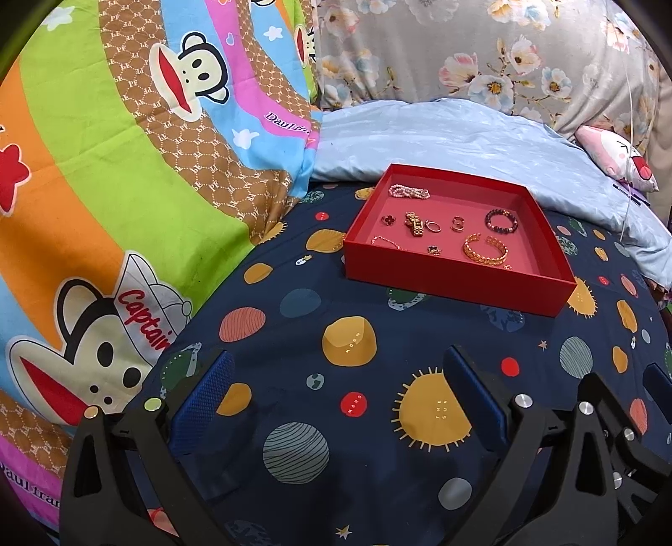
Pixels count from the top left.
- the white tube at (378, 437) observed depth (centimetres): can't see any white tube
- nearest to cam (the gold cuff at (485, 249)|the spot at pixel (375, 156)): gold cuff at (485, 249)
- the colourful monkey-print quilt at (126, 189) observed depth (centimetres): 20
